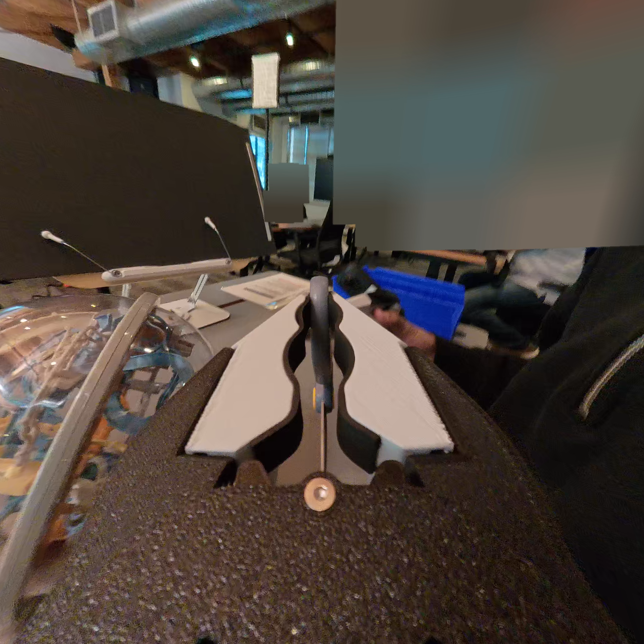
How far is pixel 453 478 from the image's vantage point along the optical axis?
0.06m

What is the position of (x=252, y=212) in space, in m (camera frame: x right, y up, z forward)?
(-0.157, 0.247, 0.609)

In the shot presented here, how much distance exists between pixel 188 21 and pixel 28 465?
465.2 cm

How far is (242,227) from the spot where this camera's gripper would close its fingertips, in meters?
0.51

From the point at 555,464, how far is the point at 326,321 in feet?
0.70

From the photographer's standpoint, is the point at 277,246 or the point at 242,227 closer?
the point at 242,227

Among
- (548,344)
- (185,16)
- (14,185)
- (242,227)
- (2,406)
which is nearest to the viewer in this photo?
(2,406)

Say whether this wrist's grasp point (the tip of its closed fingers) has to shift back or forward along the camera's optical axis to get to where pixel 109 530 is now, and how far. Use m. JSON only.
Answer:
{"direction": "back", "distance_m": 0.102}

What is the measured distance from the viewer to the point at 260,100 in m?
2.16

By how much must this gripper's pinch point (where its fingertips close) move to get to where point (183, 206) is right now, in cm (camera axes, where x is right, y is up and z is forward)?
(-25.9, 20.2, 35.2)

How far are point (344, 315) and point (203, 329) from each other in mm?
531

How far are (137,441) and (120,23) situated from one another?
5561mm

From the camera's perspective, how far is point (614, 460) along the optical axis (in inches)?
6.49

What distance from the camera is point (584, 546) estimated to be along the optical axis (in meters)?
0.16

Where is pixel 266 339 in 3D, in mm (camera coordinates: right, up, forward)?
(-20, -6, 99)

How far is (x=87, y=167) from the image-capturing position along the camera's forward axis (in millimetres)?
408

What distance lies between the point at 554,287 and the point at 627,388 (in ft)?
6.16

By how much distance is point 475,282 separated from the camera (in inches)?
71.94

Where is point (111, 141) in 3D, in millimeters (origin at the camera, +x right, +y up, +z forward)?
(-335, 288, 430)

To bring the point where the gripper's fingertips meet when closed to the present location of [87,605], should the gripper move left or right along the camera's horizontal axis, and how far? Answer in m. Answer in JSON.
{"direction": "left", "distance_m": 0.034}

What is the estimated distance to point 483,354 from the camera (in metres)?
0.38

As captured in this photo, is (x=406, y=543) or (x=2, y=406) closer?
(x=406, y=543)

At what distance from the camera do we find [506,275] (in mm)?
1698

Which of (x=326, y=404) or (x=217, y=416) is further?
(x=326, y=404)

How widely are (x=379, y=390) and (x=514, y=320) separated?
212.9cm

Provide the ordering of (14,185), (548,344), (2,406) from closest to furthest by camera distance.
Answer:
(2,406) → (548,344) → (14,185)

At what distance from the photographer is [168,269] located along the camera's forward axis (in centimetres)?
46.8
